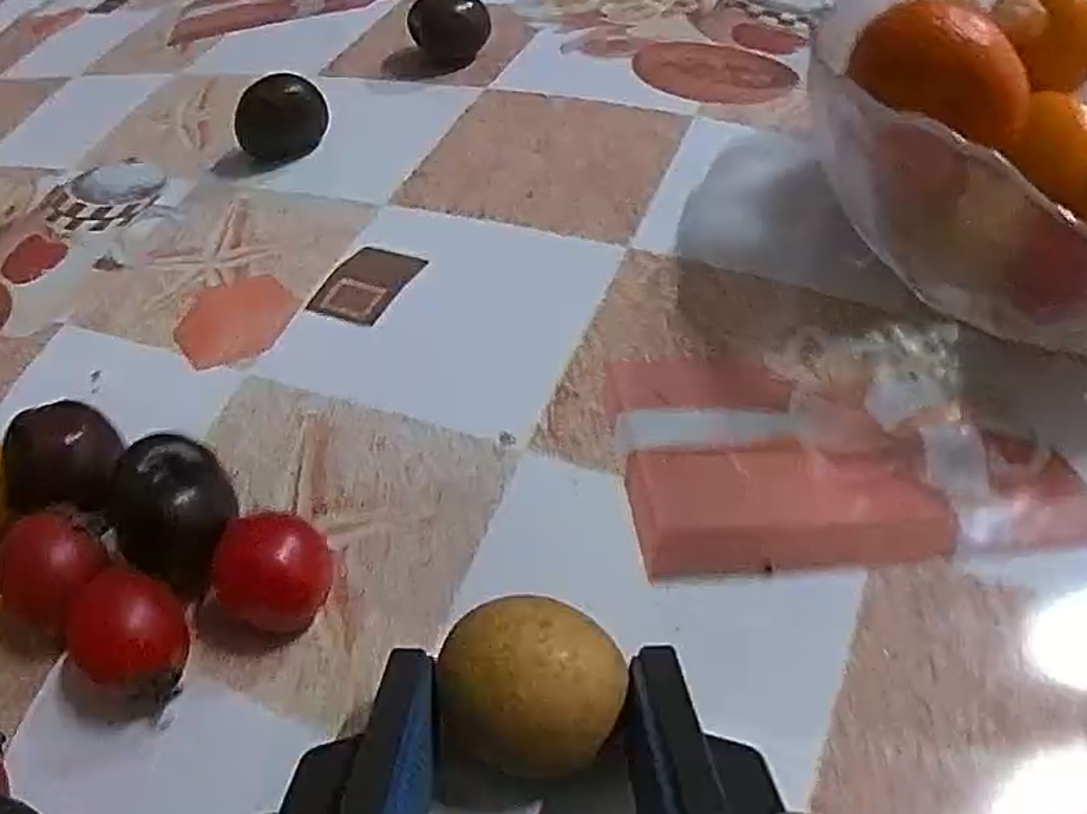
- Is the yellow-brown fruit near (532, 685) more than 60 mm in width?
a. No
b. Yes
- a.
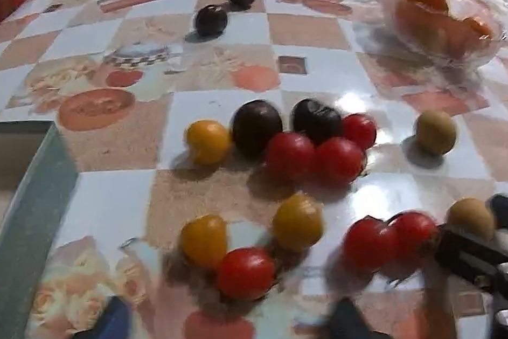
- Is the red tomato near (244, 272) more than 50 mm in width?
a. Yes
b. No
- b.
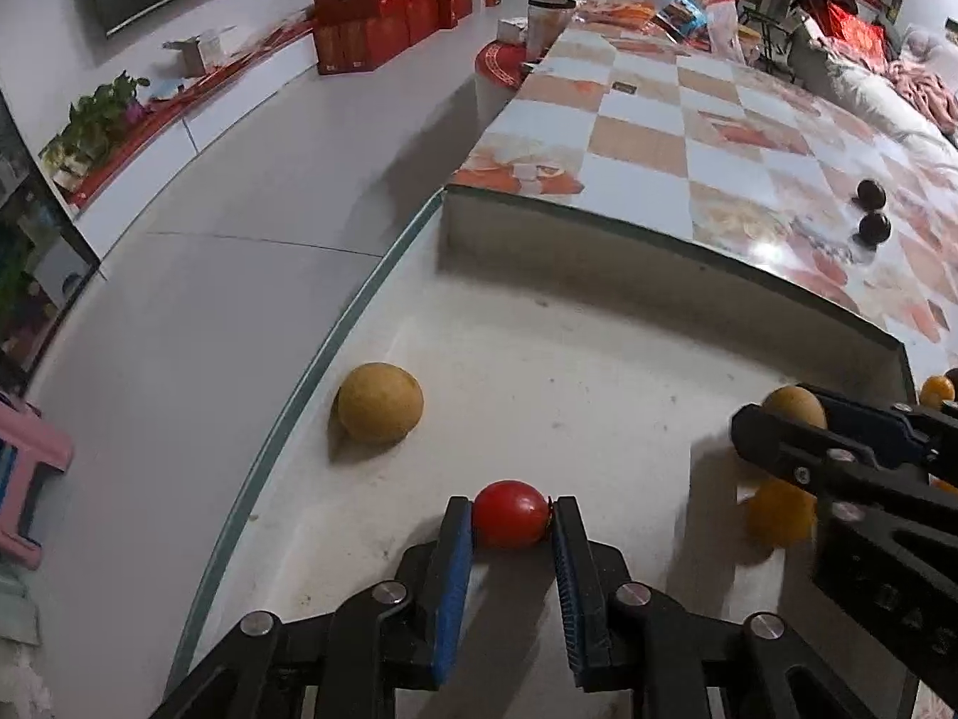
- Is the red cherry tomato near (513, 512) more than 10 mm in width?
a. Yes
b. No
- a.
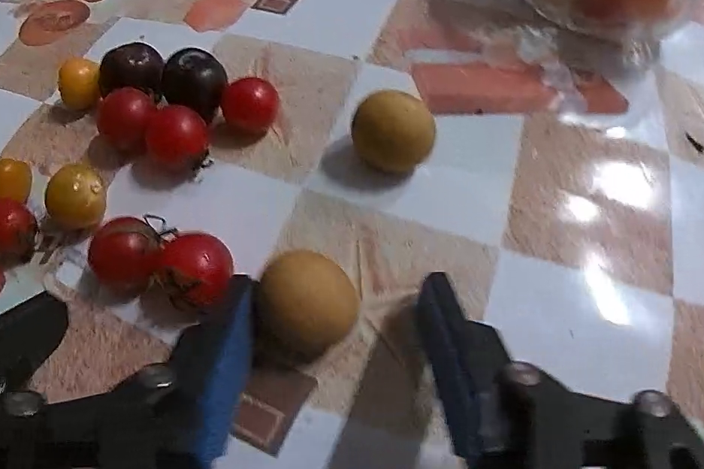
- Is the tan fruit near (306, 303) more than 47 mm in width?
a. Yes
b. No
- b.
